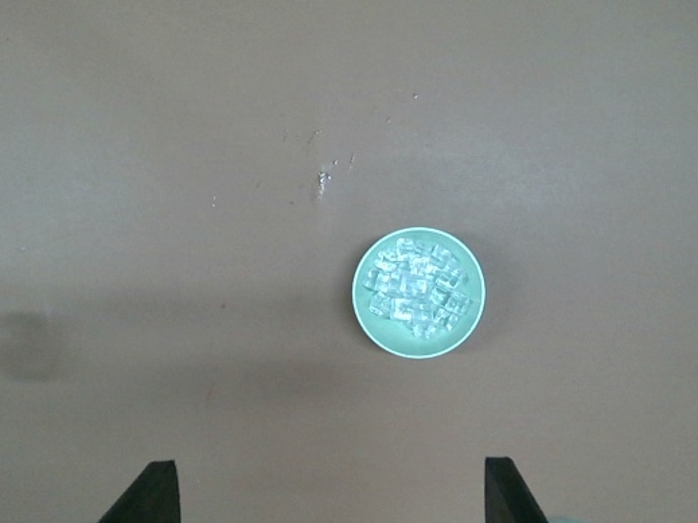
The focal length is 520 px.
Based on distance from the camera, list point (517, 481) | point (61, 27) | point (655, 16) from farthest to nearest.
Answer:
point (61, 27)
point (655, 16)
point (517, 481)

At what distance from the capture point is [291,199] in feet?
1.916

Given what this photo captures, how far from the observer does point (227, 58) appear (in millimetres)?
579

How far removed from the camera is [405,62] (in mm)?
563

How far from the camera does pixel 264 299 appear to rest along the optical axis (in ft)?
1.950

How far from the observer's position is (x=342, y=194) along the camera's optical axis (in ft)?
1.899

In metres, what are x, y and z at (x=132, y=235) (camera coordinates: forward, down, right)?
(0.602, -0.029, -0.247)

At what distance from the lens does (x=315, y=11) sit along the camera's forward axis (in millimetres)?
567

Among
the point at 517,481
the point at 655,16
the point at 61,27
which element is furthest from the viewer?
the point at 61,27

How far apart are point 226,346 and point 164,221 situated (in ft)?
0.521

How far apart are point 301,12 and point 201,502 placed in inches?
22.59

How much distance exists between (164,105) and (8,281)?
27.9cm

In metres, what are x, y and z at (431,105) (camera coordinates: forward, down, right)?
(0.564, -0.168, 0.089)

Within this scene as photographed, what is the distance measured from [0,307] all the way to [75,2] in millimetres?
360

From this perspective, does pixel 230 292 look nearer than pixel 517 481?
No

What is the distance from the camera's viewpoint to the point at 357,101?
1.872 feet

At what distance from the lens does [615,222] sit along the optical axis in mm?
556

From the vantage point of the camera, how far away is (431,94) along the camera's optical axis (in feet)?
1.849

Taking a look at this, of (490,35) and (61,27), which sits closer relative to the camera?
(490,35)

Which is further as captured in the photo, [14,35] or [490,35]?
[14,35]

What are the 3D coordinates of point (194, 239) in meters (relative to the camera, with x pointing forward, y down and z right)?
(0.596, -0.024, -0.175)

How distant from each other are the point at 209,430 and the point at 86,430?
15.1 cm

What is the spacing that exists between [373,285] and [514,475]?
0.427 metres
